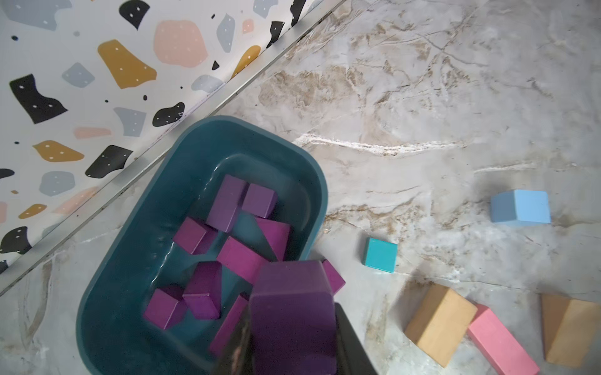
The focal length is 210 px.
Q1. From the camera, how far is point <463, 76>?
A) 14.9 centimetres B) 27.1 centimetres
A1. B

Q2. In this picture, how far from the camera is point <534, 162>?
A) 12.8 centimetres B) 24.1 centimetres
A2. B

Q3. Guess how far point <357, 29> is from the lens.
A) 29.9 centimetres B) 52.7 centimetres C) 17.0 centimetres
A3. A

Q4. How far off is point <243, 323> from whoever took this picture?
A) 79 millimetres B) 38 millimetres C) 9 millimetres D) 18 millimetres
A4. A

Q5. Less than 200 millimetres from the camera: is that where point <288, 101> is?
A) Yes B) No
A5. B

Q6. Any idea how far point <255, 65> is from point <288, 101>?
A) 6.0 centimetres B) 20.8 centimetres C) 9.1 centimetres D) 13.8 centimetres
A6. C

